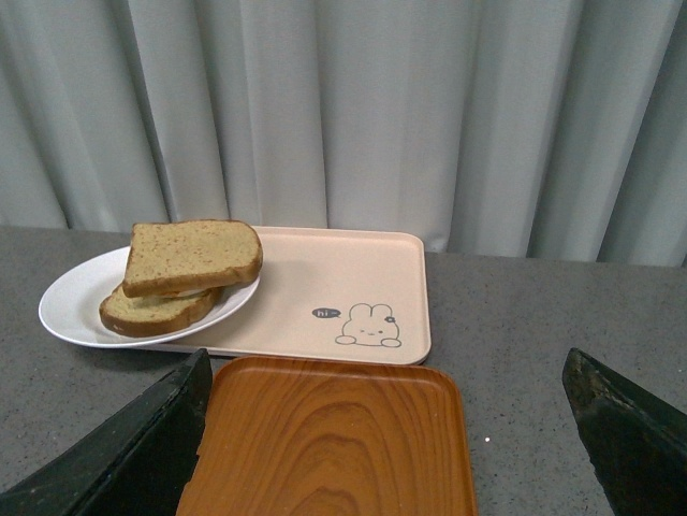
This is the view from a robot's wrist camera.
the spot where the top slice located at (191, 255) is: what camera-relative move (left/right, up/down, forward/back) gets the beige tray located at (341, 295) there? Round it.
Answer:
left 16 centimetres / up 5 centimetres / back 7 centimetres
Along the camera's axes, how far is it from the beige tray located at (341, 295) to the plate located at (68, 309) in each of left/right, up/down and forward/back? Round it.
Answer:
left 29 centimetres / down 1 centimetre / back 7 centimetres
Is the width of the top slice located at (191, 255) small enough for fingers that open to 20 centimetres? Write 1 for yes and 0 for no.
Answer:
1
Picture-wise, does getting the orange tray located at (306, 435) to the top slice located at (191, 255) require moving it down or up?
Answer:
up
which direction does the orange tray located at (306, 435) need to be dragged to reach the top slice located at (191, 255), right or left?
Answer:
left
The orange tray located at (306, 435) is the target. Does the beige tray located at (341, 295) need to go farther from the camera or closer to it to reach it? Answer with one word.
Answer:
closer
